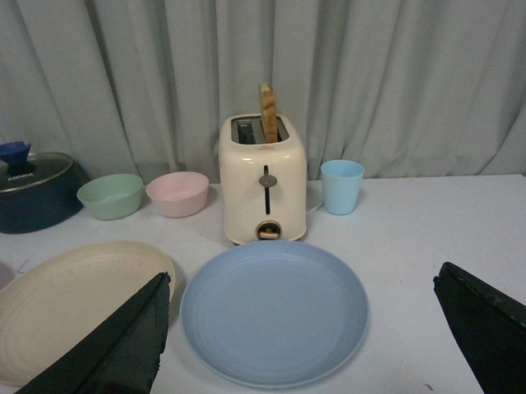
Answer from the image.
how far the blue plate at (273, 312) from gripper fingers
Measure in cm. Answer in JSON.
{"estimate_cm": 32.8}
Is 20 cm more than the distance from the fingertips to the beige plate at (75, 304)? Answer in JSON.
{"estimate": false}
